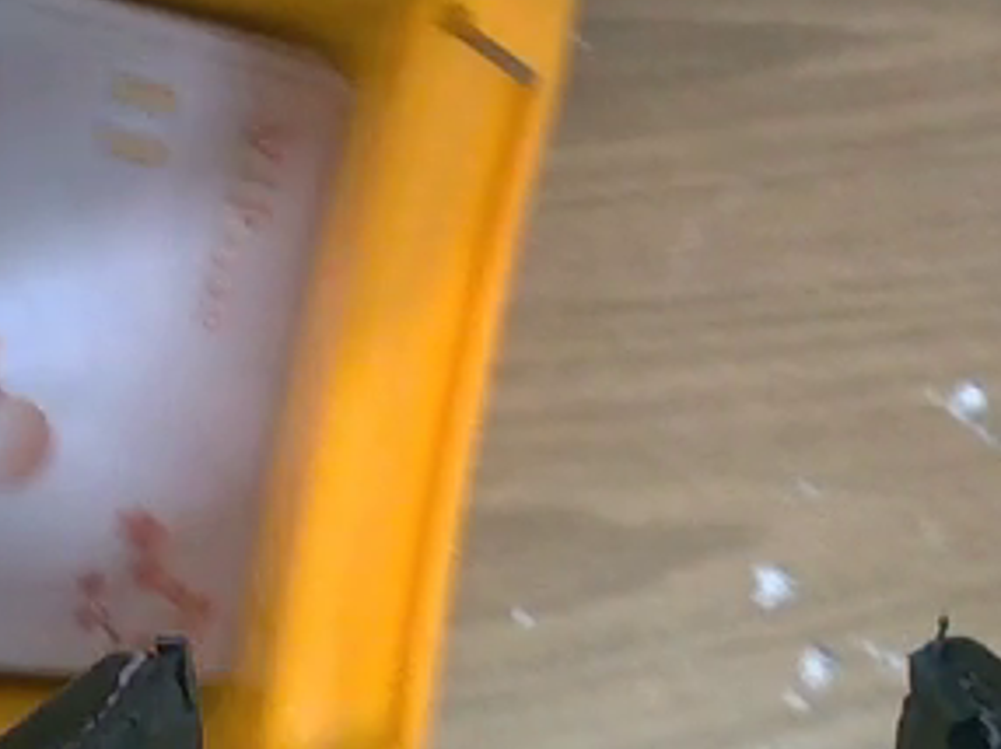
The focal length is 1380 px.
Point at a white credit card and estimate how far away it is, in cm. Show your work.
Location: (54, 470)
Edge pixels: (8, 665), (165, 19)
Span in pixels = sqrt((165 - 8)^2 + (665 - 19)^2) = 665 px
True span ≈ 8.7 cm
Depth = focal length * true span / span in pixels = 1380 * 8.7 / 665 = 18.1 cm
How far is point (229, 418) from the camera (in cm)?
18.6
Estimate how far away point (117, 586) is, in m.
0.180
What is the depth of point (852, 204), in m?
0.227
